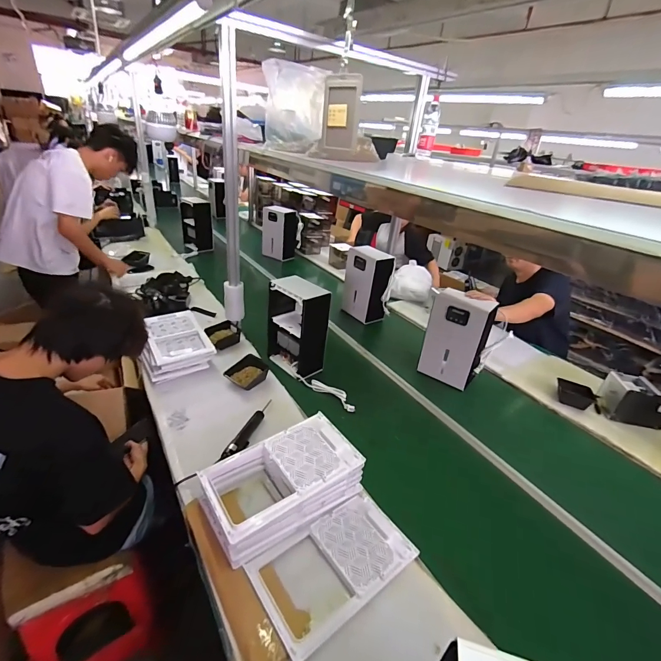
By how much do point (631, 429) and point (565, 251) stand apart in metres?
0.985

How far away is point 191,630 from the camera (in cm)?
126.1

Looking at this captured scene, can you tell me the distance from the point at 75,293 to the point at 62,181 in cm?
108.7

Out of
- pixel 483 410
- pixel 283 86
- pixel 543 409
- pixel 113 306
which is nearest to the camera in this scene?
pixel 113 306

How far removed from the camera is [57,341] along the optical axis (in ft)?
2.773

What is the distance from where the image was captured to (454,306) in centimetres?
133.4

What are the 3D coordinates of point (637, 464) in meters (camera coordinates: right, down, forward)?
(1.010, 0.441, 1.156)

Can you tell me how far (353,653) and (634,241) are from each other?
81.7 centimetres

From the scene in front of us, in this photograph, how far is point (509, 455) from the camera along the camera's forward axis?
1.532 meters

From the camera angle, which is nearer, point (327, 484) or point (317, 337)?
point (327, 484)

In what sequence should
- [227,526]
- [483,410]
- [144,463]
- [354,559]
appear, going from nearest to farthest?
1. [227,526]
2. [354,559]
3. [144,463]
4. [483,410]

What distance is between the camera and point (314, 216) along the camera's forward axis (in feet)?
9.206

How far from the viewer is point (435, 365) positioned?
56.93 inches

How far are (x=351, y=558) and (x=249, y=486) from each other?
312 millimetres

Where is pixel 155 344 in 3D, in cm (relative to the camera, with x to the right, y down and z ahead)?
(-66.1, 5.2, 133.1)

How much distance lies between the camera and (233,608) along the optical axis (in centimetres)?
69.7

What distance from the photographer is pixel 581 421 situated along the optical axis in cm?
132.9

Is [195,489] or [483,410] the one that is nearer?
[195,489]

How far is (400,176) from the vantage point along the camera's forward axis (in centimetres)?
170.7

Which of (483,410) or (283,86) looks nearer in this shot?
(283,86)

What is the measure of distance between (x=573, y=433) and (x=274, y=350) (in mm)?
1224

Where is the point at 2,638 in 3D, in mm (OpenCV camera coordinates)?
(-973, 912, 1041)

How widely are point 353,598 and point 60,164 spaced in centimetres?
198.5
